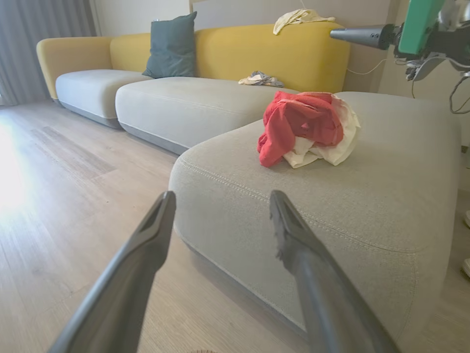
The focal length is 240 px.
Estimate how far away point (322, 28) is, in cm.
118.0
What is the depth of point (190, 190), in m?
0.55
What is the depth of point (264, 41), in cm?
137.0
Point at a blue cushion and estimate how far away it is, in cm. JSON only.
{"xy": [171, 63], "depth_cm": 175.7}
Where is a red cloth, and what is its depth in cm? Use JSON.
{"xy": [299, 115], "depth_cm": 43.6}
